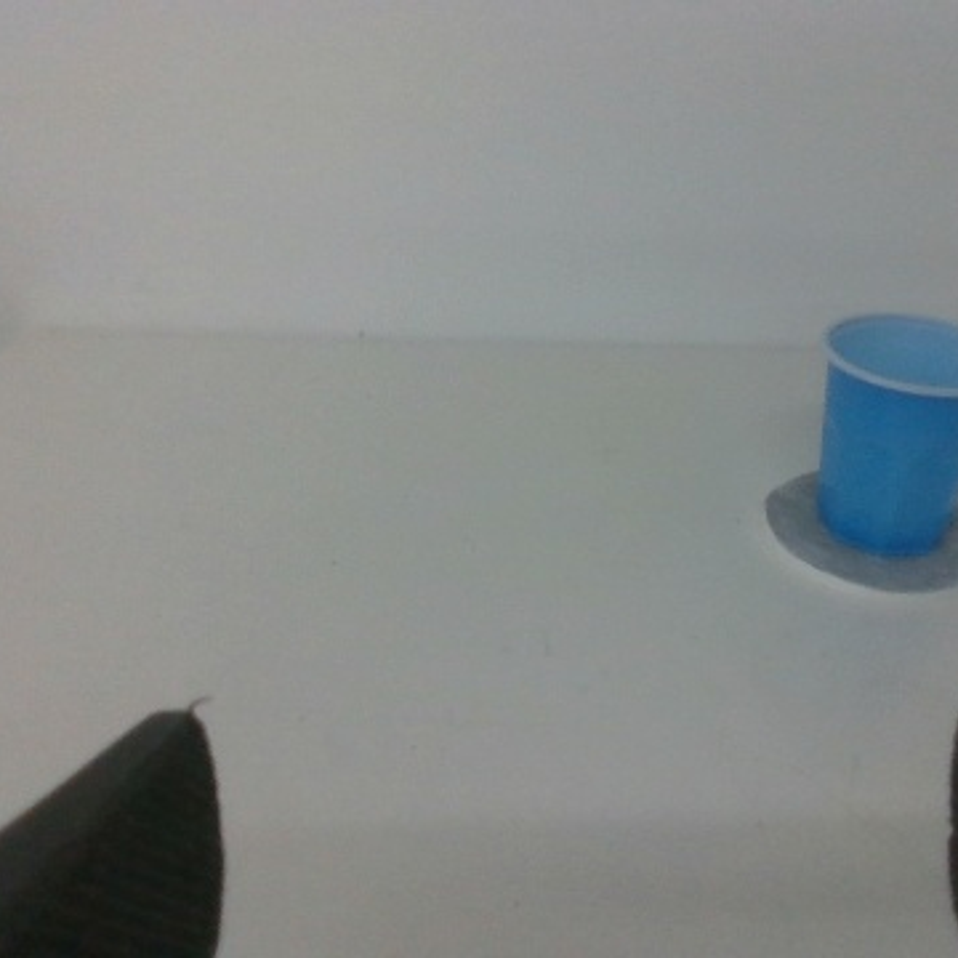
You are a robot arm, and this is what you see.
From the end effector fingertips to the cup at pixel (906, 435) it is 33.3 cm.
